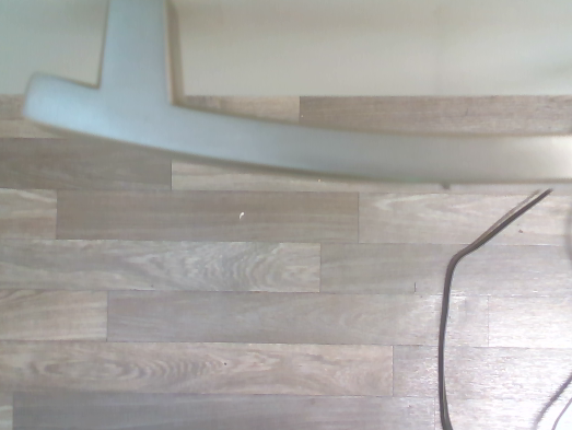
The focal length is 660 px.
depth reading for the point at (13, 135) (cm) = 87.7
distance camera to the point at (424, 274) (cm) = 86.7
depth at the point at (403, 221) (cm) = 87.0
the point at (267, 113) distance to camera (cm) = 88.3
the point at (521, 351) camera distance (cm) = 86.3
